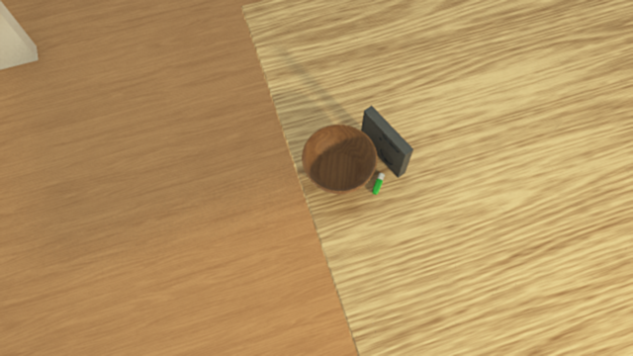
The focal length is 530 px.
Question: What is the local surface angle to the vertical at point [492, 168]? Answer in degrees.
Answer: 90 deg

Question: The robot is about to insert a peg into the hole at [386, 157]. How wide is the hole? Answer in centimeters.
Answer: 4 centimetres

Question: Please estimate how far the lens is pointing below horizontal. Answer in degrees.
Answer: 66 deg

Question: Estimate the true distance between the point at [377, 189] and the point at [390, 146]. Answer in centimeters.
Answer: 10 centimetres

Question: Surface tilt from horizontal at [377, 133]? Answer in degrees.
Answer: 90 deg

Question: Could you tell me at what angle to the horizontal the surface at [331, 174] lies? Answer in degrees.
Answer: 0 deg

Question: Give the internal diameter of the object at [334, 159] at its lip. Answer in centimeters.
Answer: 15 centimetres

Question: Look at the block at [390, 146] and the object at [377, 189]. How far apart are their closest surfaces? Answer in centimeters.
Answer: 2 centimetres

